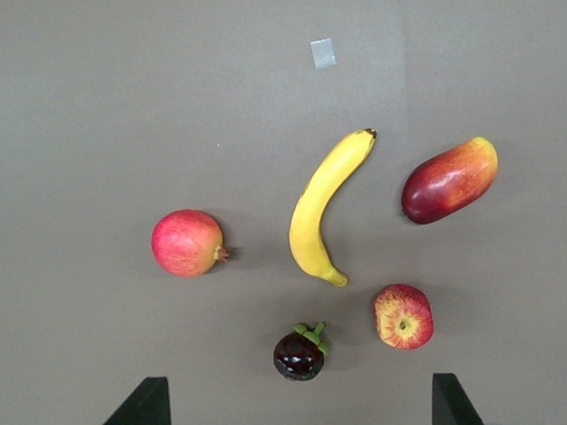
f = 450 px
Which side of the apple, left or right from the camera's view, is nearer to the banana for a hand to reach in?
left
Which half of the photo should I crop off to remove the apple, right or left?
right
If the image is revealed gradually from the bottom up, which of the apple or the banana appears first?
the apple
